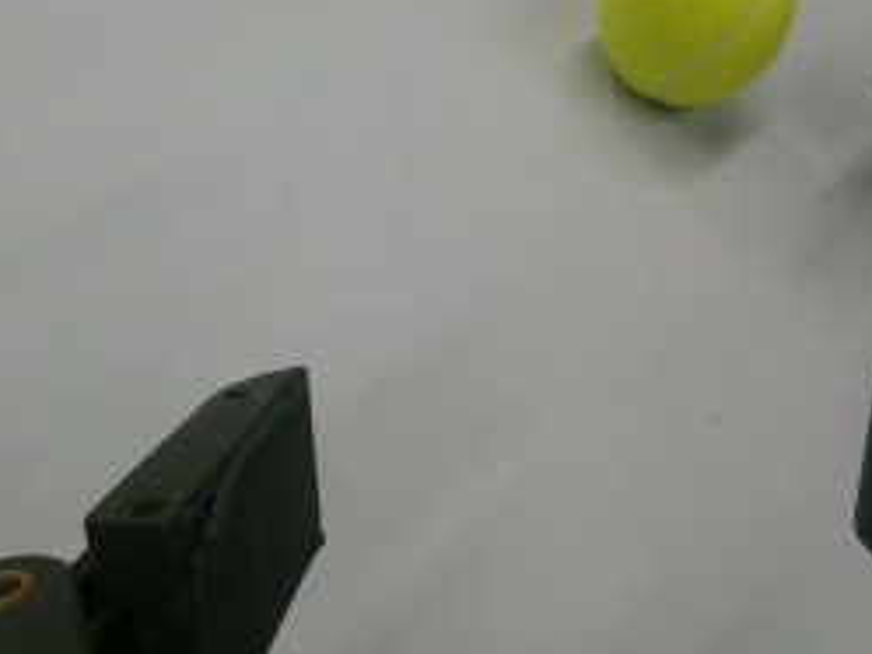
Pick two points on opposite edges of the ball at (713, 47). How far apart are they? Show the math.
Physical span ≈ 5.9 cm
Endpoints: (600, 47), (779, 47)
Span in the image = 779 - 600 = 179 px
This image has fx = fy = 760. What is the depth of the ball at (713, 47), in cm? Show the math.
Distance from the camera = focal length · physical span / span in the image = 760 · 5.9 / 179 = 25.1 cm
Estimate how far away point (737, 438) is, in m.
0.225
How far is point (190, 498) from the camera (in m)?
0.070
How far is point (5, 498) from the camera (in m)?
0.161
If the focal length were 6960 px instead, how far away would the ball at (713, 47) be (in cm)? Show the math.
Distance from the camera = focal length · physical span / span in the image = 6960 · 5.9 / 179 = 229.4 cm
